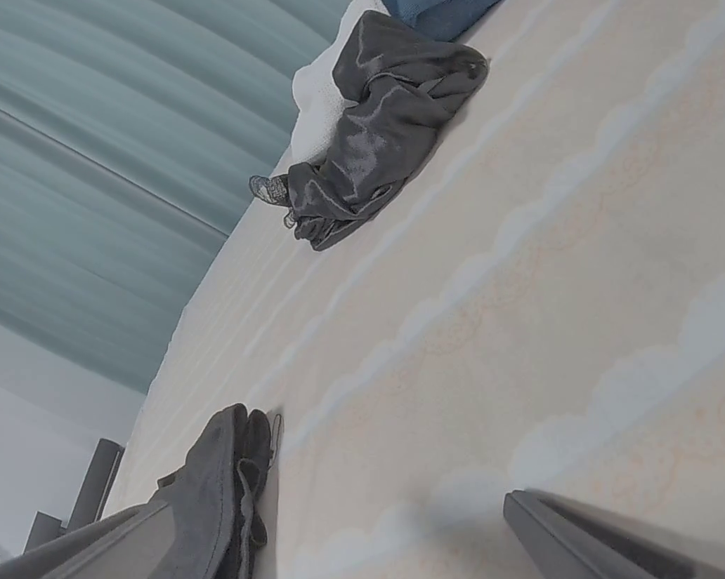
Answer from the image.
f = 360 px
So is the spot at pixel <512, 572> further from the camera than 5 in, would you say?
No

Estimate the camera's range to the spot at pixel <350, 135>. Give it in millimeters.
245 mm

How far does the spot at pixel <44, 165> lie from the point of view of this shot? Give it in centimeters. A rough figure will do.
138 cm

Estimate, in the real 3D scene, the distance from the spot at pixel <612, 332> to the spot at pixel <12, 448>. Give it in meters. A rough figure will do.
3.18 m

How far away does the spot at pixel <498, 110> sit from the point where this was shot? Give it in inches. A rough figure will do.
8 in

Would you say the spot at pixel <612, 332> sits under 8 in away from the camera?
Yes

